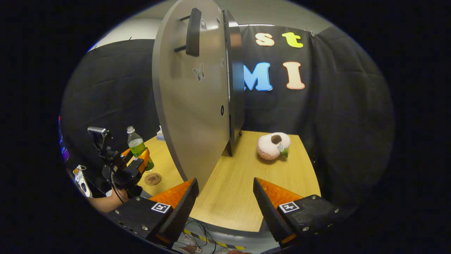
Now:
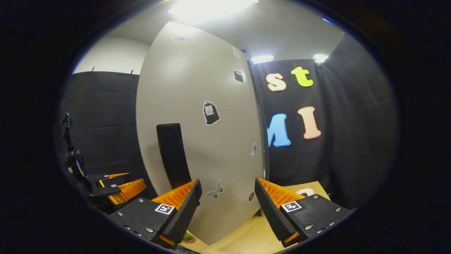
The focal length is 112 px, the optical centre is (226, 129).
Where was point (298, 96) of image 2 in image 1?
[285, 53]
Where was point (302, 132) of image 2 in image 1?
[285, 82]
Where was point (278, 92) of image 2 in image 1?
[265, 46]
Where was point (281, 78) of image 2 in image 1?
[270, 37]
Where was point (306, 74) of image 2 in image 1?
[297, 39]
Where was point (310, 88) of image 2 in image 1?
[299, 49]
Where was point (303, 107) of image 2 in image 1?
[289, 61]
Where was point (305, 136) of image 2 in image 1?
[288, 85]
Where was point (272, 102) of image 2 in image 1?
[258, 53]
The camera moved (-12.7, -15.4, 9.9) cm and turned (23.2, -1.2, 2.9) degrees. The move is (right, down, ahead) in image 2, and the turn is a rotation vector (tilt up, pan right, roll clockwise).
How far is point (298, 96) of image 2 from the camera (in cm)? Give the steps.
In image 1: (285, 53)
Lens distortion: too large to triangulate
Depth ≈ 79.3 cm
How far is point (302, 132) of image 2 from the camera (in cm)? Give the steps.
In image 1: (285, 82)
Lens distortion: too large to triangulate
Depth ≈ 75.3 cm
